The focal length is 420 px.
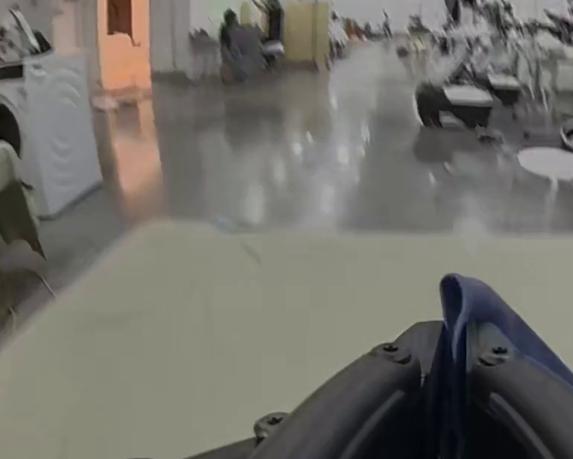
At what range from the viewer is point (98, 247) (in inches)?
82.36

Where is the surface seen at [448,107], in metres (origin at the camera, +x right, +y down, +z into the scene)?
(1.393, -1.075, 3.421)

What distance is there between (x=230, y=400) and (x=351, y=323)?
0.242 metres

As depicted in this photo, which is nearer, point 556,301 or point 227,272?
point 556,301

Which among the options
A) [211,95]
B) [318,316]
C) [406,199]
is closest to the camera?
[318,316]

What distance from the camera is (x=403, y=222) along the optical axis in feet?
6.924

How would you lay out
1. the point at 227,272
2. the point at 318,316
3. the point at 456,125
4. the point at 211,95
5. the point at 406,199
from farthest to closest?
the point at 211,95, the point at 456,125, the point at 406,199, the point at 227,272, the point at 318,316

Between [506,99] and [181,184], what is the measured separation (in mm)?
3673

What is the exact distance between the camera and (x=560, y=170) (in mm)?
1277

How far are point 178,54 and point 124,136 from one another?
333.7 cm

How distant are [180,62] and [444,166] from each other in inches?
215.48

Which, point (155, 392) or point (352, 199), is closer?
point (155, 392)

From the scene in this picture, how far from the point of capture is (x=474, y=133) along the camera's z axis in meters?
3.458

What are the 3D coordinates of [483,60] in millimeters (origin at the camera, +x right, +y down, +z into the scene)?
(2300, -2047, 4418)

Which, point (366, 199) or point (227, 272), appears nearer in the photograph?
point (227, 272)

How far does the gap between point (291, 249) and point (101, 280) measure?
0.427 metres

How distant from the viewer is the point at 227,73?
6.577 meters

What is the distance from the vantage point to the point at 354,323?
709mm

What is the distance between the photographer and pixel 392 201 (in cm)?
235.9

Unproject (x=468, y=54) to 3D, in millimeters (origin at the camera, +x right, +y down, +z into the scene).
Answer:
(1603, -1593, 3363)

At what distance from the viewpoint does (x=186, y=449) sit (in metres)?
0.516

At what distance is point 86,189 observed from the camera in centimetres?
260.7

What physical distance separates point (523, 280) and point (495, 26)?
329.3 centimetres
